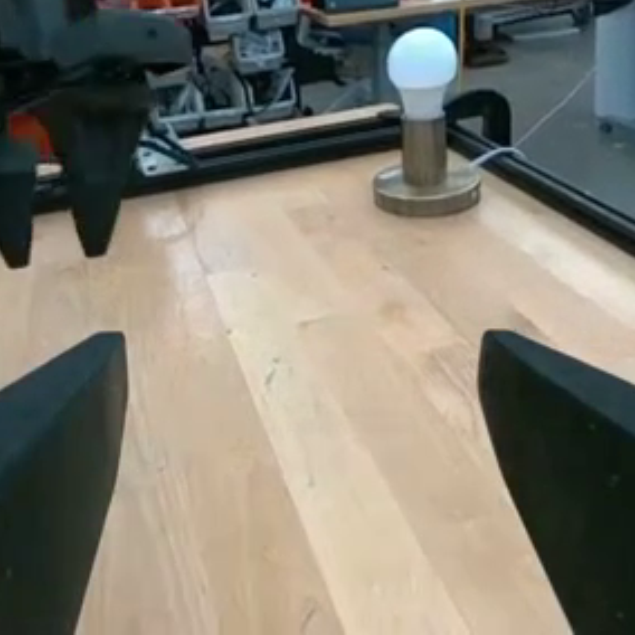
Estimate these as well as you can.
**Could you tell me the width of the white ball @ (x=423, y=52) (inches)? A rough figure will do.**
~2 inches.

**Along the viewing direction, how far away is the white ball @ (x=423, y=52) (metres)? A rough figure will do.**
~0.61 metres.

